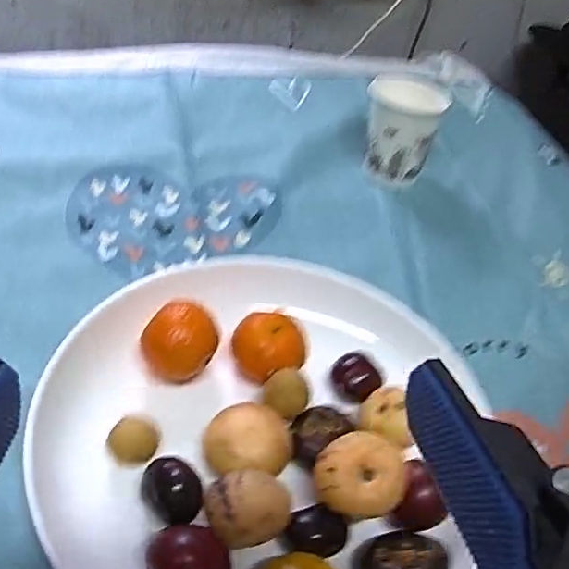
Prompt: If this image had been mistakenly mirrored left-to-right, on which side of the paper cup would the dark fruit at pixel column 188, row 561 appear, right or left?
Response: right

Prompt: When passing the orange fruit at pixel column 177, row 343 over to the paper cup, does the object travel rightward in the photo?
Response: yes

Prompt: To bring the camera into contact with one of the orange fruit at pixel column 177, row 343 or the paper cup, which needs less travel?
Response: the orange fruit

Prompt: If you scatter-plot the objects' pixel coordinates on matplotlib's default y-up axes without inverting them, which of the dark fruit at pixel column 188, row 561 or the paper cup is plotted higher?
Response: the dark fruit

Prompt: A caption banner slides in from one edge of the photo. From which edge, bottom or top, must it come to cover the paper cup before the orange fruit at pixel column 177, row 343?
Response: top

Prompt: Sharing only one half of the picture, right or left, which half would mostly show the white plate at pixel column 95, row 527?
Response: left

